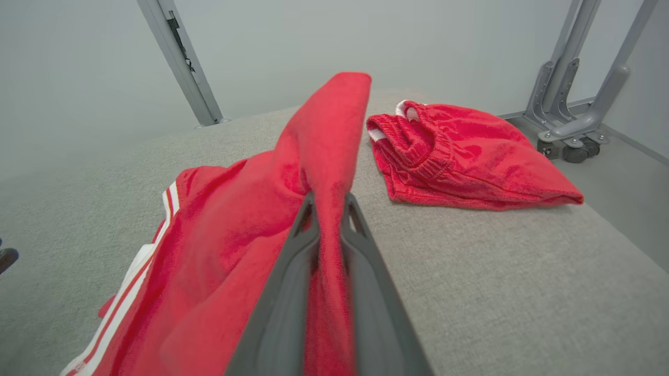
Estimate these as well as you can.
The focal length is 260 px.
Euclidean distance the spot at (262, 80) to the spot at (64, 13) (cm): 40.7
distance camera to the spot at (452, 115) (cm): 28.2
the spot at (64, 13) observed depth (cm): 47.5
